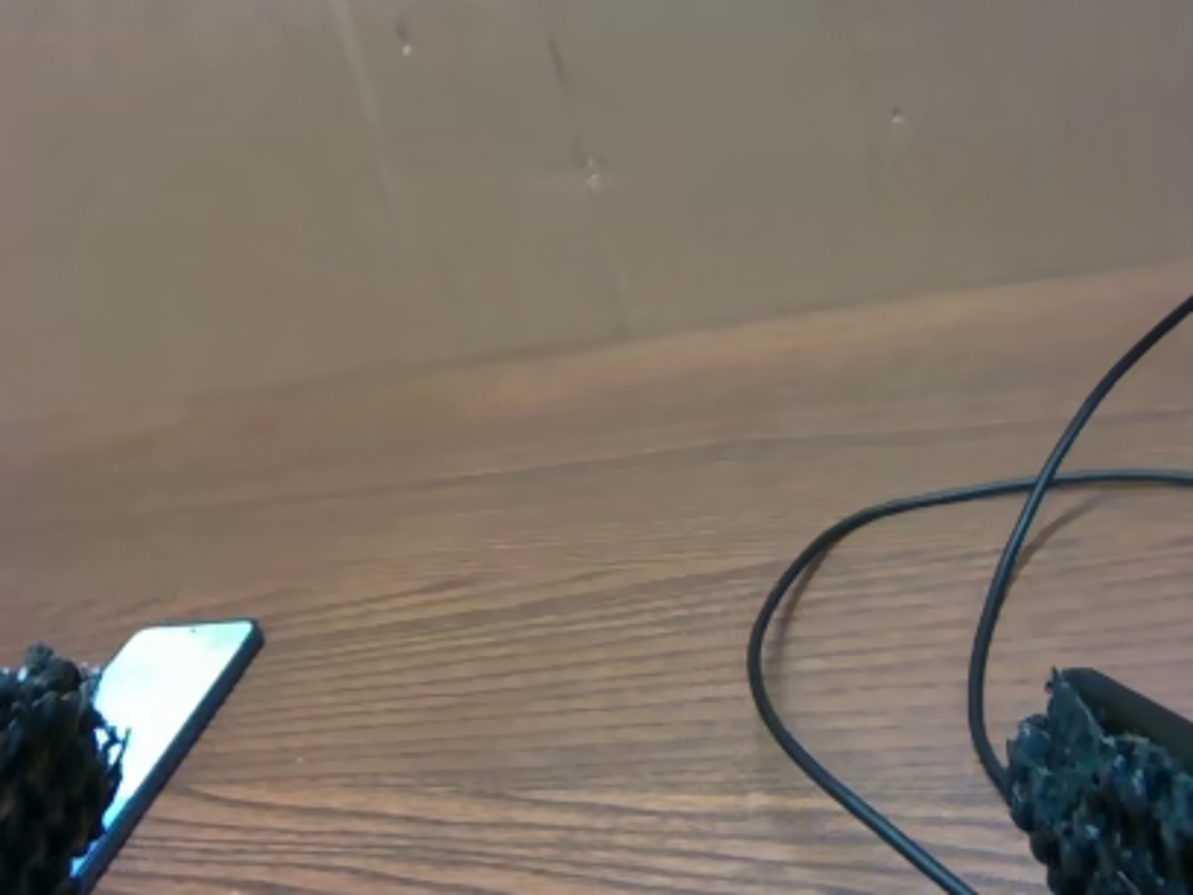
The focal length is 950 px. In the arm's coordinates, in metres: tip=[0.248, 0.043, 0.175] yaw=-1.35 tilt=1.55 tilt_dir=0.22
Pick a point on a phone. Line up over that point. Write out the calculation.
Phone: pixel (173, 671)
Where the gripper would land: below the picture
Offset right in the picture: about -0.243 m
Offset up in the picture: about 0.259 m
Picture right, in the arm's axes = (cos(yaw), sin(yaw)) = (cos(-1.35), sin(-1.35)) = (0.219, -0.976)
Picture up, in the arm's axes = (-sin(yaw), cos(yaw)) = (0.976, 0.219)
Move = offset right * picture right + offset up * picture up = -0.243 * (0.219, -0.976) + 0.259 * (0.976, 0.219) = (0.200, 0.294) m
New position = tip + move = (0.248, 0.043) + (0.200, 0.294) = (0.448, 0.337) m
Distance to move = sqrt(0.200^2 + 0.294^2) = 0.356 m
Lined up before the move (within 0.02 m)? 0.356 >= 0.02, so no
